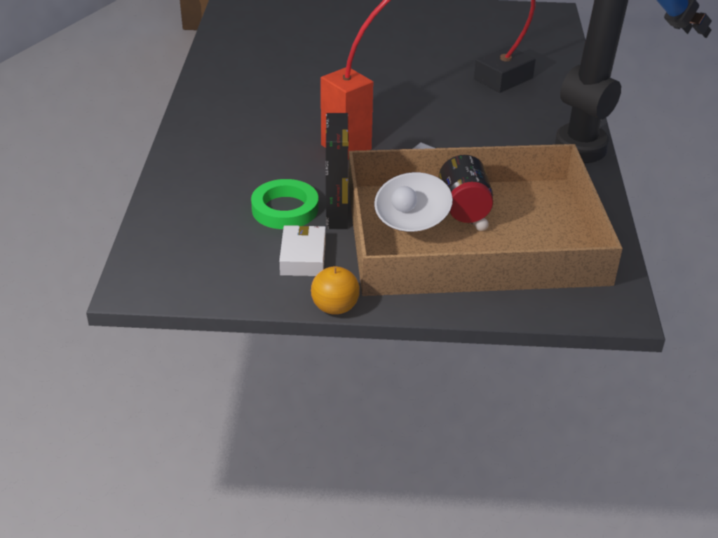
Straight-line distance, the jar at (468,188) to the bowl at (425,207)? Reply in plain English. Around 0.3 ft.
Report the depth value at the box at (302,251). Reply in plain English. The depth is 5.3 ft.
Which is more close to camera, point (366,166) or point (15,21)? Reply in plain English. Looks like point (366,166).
what is distance of the bowl at (425,207) to the camera
Reply in plain English. Maybe 5.5 ft.
How far from the box at (302,251) is point (609,231)? Reply in plain English. Estimated: 1.6 ft.
